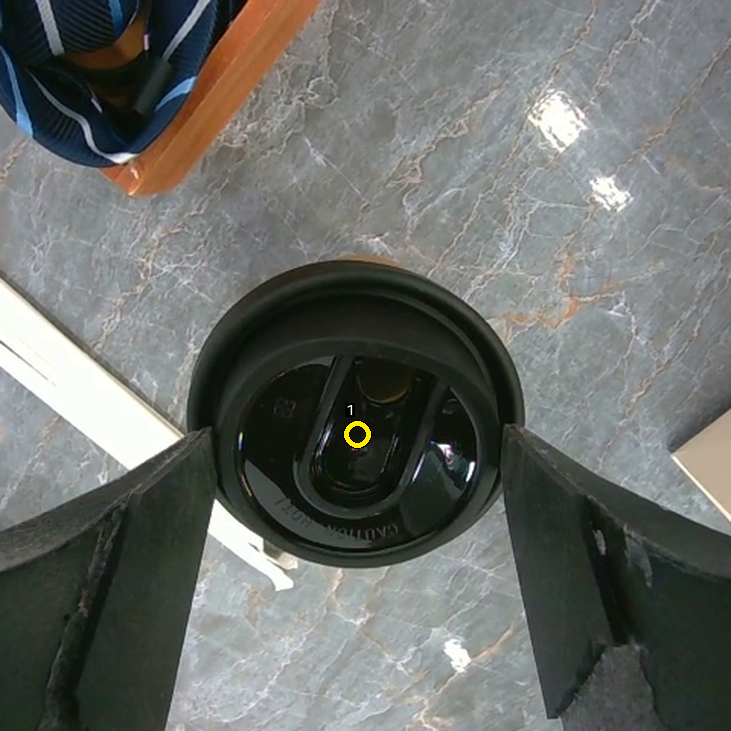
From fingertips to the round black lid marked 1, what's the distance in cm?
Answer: 0.2 centimetres
